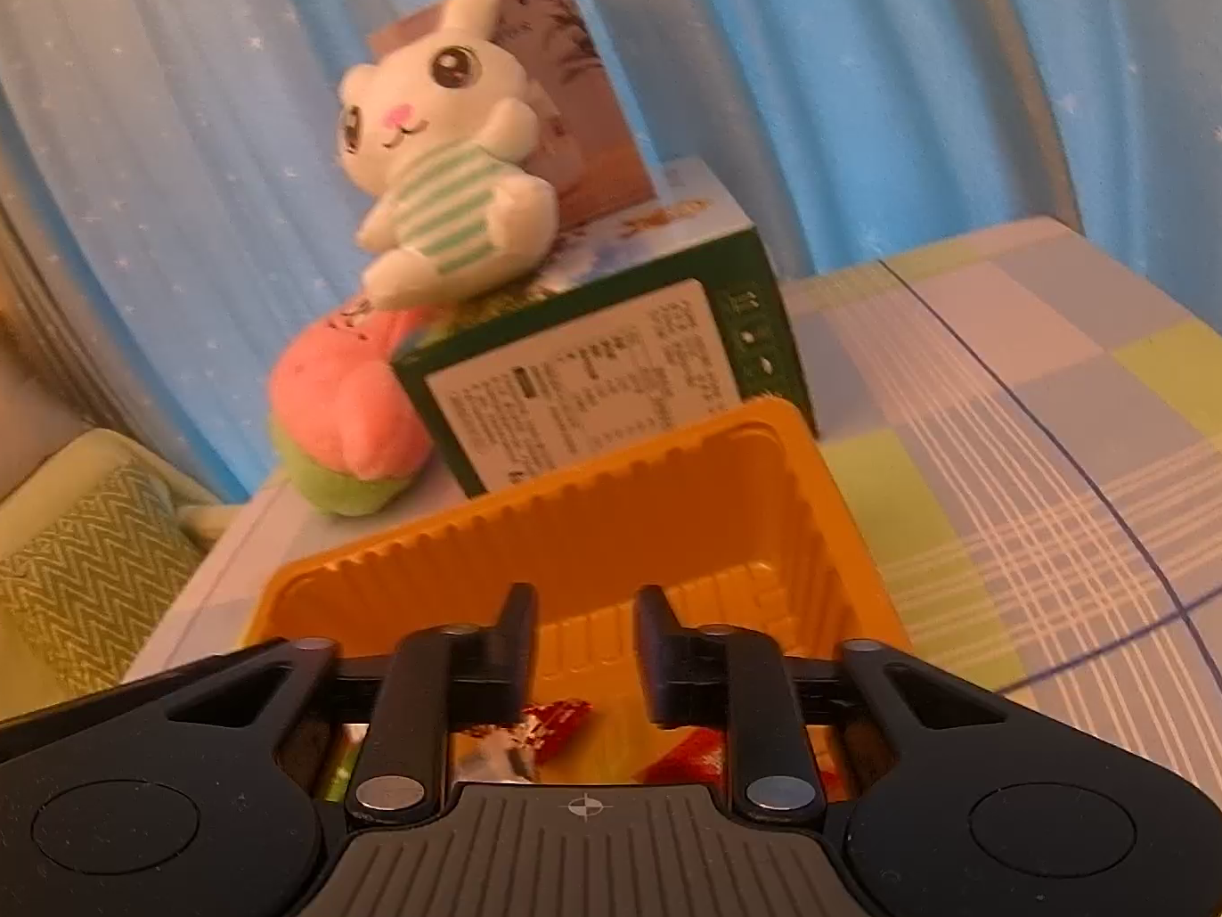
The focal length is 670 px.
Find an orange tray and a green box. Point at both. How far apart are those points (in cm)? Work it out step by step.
Orange tray: pixel (727, 510), depth ≈ 27.8 cm
Green box: pixel (653, 321), depth ≈ 32.1 cm
Difference across the image ≈ 9.1 cm
Depth difference = 32.1 − 27.8 = 4.3 cm
Straight-line distance = √(difference across the image² + depth difference²) = √(9.1² + 4.3²) = 10.1 cm
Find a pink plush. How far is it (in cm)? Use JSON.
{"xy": [336, 393], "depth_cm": 43.3}
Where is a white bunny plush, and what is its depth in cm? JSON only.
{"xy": [435, 127], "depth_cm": 31.9}
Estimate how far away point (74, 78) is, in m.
0.753
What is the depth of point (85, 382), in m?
1.158
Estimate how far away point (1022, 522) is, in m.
0.244
